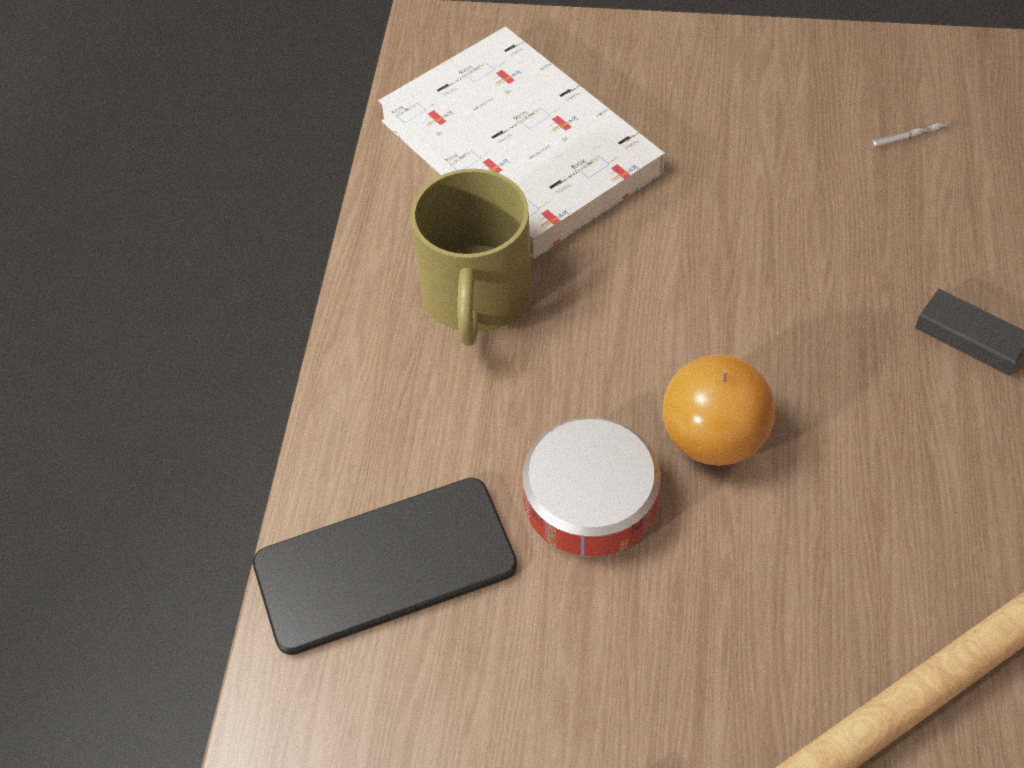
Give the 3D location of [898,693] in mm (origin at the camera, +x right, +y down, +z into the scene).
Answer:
(215, 172, 753)

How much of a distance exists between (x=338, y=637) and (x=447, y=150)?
1.262 feet

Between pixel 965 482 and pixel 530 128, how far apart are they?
406 mm

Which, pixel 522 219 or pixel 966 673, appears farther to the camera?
pixel 522 219

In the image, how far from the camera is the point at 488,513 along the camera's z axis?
846 mm

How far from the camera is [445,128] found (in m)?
1.019

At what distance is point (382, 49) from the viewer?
1.104 meters

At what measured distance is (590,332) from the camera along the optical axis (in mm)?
933

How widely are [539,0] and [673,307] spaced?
1.438m

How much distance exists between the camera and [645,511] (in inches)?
32.13

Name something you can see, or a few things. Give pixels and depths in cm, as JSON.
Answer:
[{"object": "phone", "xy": [382, 565], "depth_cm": 82.8}, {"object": "book", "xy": [524, 134], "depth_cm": 101.2}]

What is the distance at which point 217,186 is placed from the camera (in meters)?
2.041

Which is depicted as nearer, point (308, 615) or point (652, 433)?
point (308, 615)

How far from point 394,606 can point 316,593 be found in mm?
49

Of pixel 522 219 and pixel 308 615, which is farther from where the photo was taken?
pixel 522 219

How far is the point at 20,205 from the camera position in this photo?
2.033m

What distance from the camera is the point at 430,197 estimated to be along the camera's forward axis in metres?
0.915

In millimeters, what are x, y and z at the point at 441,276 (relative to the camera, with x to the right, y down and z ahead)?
(-47, -71, 895)
